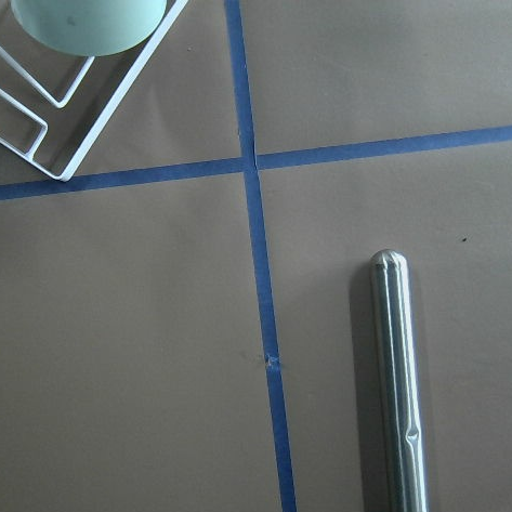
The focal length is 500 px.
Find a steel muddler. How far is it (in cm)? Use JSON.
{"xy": [395, 389], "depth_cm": 32.5}
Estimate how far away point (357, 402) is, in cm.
34.2
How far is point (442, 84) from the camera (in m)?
0.333
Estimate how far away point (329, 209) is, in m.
0.337
